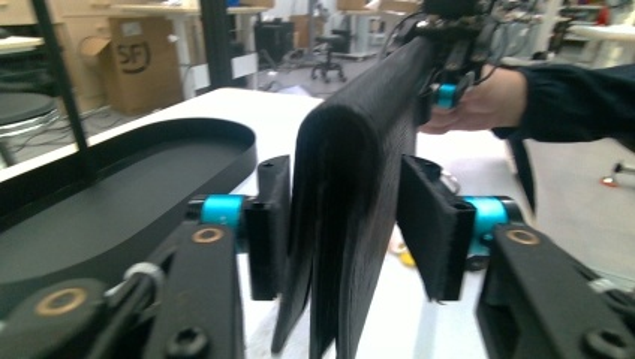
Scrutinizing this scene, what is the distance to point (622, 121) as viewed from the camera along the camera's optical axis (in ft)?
1.144

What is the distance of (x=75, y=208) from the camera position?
0.966 ft

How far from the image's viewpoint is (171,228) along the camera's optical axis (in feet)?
0.819

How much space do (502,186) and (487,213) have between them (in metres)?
0.328

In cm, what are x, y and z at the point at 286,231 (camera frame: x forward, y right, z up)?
(9.1, -0.8, -1.5)

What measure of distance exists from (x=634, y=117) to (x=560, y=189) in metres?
1.770

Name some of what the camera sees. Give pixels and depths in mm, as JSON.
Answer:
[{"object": "case", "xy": [352, 150], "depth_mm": 78}]

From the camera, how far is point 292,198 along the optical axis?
0.088m

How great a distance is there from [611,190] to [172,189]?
2.307 metres

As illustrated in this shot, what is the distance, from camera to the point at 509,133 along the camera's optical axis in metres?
0.370

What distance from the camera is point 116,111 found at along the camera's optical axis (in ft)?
7.515

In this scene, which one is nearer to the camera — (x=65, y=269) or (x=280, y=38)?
(x=65, y=269)

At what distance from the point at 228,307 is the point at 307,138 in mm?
43

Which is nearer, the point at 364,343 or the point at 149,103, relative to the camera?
the point at 364,343

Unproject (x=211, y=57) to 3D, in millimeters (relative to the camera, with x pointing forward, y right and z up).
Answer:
(1253, -403, 470)

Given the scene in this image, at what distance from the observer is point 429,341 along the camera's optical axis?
188 millimetres

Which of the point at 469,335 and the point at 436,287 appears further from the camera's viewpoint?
the point at 469,335

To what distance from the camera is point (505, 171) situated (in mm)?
399
